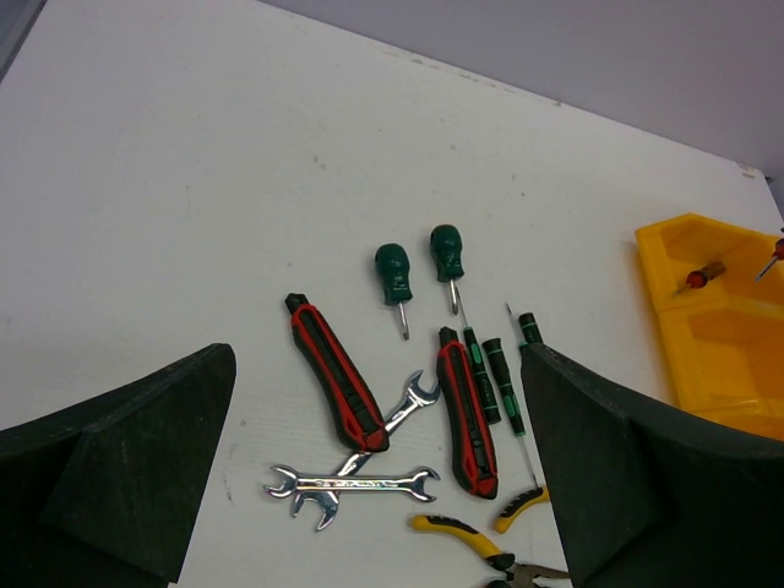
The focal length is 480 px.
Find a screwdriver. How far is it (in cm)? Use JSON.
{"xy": [393, 266], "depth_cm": 46.1}
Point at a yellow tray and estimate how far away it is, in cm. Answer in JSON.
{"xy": [723, 330], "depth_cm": 56.7}
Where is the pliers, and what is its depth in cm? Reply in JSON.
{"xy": [425, 521], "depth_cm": 38.8}
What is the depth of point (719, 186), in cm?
78.3
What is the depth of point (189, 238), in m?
0.43
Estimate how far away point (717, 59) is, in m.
0.66
